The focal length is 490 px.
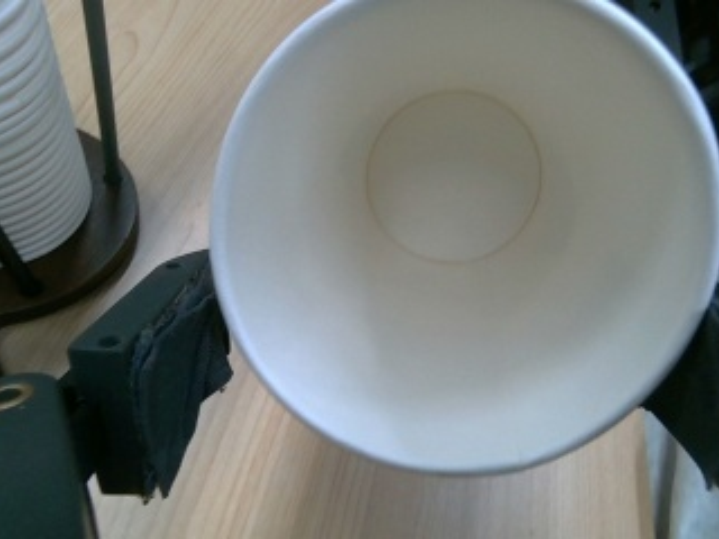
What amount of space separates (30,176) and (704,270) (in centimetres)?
20.0

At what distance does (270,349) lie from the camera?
80 millimetres

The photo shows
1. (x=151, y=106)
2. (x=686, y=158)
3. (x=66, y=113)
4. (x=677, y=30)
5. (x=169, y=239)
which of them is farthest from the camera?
(x=151, y=106)

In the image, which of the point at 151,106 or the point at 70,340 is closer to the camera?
the point at 70,340

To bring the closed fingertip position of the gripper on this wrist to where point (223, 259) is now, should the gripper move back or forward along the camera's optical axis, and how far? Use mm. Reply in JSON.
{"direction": "back", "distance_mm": 36}

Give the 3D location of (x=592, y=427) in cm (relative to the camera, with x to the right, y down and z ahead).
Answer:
(3.5, 2.4, 7.3)

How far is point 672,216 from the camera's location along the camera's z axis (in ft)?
0.243

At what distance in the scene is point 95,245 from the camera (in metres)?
0.213

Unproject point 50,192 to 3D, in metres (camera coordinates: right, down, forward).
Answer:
(-0.118, -0.030, 0.187)

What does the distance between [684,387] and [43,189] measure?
206 millimetres

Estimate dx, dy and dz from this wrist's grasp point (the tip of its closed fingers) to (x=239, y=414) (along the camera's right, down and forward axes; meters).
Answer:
(-0.061, 0.058, 0.091)

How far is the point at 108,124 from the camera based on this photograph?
0.670 ft

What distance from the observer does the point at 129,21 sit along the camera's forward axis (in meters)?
0.313

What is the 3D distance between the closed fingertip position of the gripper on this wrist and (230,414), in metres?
0.125

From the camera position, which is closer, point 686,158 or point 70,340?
point 686,158

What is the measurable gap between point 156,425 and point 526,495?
19.5cm

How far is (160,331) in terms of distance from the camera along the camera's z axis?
0.228 ft

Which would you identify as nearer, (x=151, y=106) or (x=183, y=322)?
(x=183, y=322)

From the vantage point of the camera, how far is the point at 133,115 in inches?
10.70

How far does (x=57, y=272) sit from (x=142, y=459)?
165mm

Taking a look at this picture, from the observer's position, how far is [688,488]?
218mm

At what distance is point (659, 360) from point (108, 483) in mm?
83

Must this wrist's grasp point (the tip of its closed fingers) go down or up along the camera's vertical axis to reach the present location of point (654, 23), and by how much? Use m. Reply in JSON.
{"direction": "up", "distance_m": 0.069}

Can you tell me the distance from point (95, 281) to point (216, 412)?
76 millimetres

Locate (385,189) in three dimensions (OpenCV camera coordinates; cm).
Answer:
(0.6, -1.9, 11.6)

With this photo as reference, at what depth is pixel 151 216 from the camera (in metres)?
0.241

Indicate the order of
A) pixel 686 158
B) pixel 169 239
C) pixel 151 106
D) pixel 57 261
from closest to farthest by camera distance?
pixel 686 158 < pixel 57 261 < pixel 169 239 < pixel 151 106
